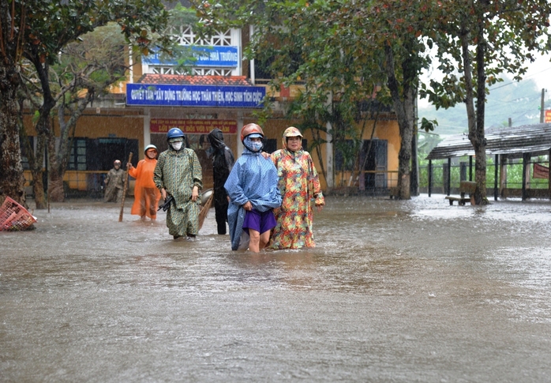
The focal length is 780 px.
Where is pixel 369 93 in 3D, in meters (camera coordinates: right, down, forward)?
(3.24, -3.37, 26.75)

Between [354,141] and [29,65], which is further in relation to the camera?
[354,141]

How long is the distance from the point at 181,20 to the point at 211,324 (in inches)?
923

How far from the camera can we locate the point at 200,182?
438 inches

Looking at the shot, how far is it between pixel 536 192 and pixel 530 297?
71.5 ft

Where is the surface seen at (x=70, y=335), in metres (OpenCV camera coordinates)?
(-1.20, 0.84, 4.54)

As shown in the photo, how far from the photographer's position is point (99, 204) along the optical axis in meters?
24.7

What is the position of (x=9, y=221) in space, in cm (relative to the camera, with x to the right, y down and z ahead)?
(-445, 50, 1302)

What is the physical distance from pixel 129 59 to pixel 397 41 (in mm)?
11336

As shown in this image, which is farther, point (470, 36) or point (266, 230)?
point (470, 36)

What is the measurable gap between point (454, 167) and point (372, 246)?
29.0m

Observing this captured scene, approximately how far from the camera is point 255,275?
6953mm

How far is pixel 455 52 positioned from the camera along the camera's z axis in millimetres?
24781

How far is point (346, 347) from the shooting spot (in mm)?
4184

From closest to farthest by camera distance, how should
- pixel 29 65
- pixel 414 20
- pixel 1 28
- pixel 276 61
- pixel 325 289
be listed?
1. pixel 325 289
2. pixel 1 28
3. pixel 414 20
4. pixel 29 65
5. pixel 276 61

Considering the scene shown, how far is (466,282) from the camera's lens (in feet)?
21.6

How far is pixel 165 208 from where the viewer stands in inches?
441

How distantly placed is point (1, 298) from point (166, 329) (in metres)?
1.84

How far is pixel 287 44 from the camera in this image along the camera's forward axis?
2872 centimetres

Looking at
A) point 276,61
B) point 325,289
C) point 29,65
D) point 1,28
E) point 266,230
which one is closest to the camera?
point 325,289

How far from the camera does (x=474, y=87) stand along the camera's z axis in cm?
2950

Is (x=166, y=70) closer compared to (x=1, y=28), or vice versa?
(x=1, y=28)

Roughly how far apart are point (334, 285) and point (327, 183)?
25.2 metres
